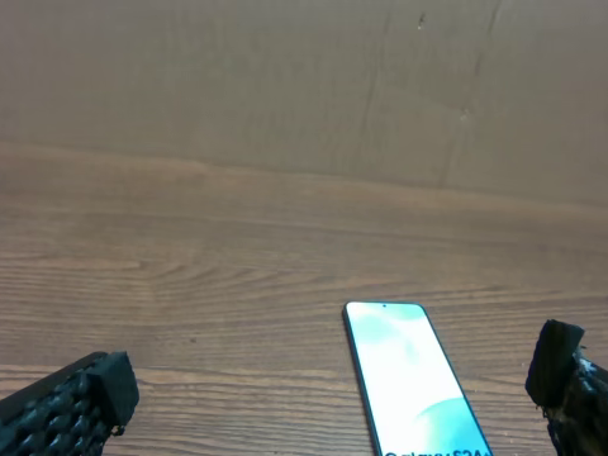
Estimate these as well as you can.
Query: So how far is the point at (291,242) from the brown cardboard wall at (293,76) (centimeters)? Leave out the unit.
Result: 24.7
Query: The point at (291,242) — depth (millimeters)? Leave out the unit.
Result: 449
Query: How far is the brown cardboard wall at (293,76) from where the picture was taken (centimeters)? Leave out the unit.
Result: 55.9
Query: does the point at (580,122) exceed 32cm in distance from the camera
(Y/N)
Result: Y
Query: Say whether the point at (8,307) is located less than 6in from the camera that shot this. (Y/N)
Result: N
